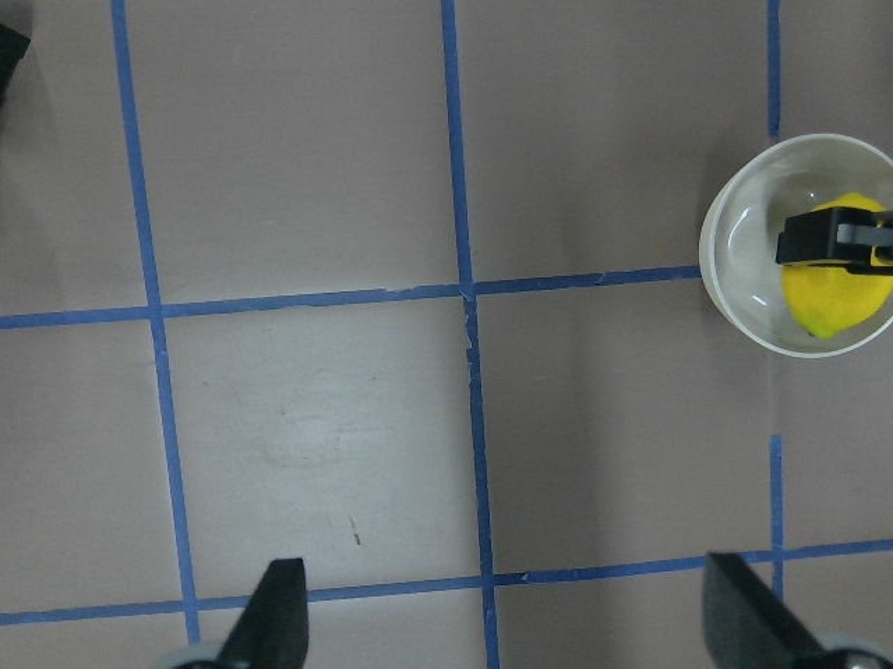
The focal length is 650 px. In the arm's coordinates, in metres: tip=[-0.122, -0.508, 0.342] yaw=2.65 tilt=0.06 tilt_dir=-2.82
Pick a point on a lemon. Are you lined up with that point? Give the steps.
Lemon: at (829, 298)
Spot straight below the gripper: (452, 379)
Error right in the picture ≈ 0.252 m
Error up in the picture ≈ 0.059 m
Picture right, in the arm's axes = (cos(yaw), sin(yaw)) = (cos(2.65), sin(2.65)) = (-0.882, 0.472)
Picture up, in the arm's axes = (-sin(yaw), cos(yaw)) = (-0.472, -0.882)
Move = error right × picture right + error up × picture up = 0.252 × (-0.882, 0.472) + 0.059 × (-0.472, -0.882) = (-0.250, 0.067) m
New position = tip + move = (-0.122, -0.508) + (-0.250, 0.067) = (-0.372, -0.441) m
Length of the move = √((-0.250)² + 0.067²) = 0.259 m
Lined up (within 0.02 m)? 0.259 ≥ 0.02, so no
